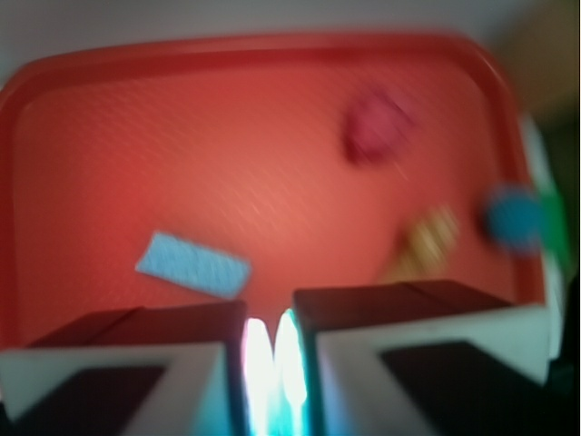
The spot at pixel (497, 224) lies at roughly 20cm from the camera.
The distance from the camera to the spot at pixel (503, 139) is 21cm.
The z-distance from the camera to the spot at pixel (241, 155) is 20cm.
Between the spot at pixel (542, 82) and the spot at pixel (503, 139), the distance is 5cm.
The camera is separated from the spot at pixel (369, 139) by 19cm.
A string stretched from the spot at pixel (241, 155) to the spot at pixel (497, 224) would measure 18cm.
The spot at pixel (542, 82) has a depth from the camera of 19cm.
